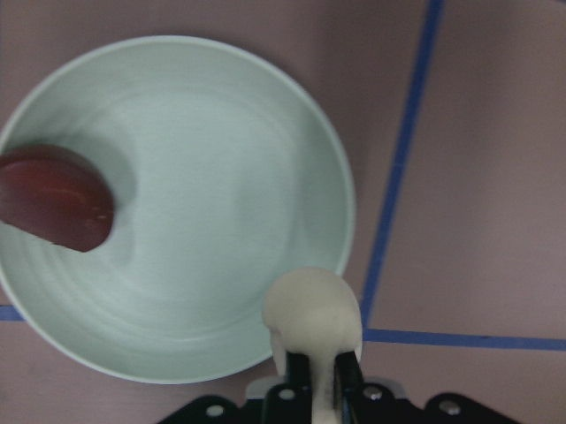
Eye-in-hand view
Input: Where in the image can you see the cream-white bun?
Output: [314, 316]
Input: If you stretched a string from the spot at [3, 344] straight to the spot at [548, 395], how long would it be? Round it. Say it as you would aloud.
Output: forty centimetres
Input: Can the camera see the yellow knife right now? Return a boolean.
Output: false
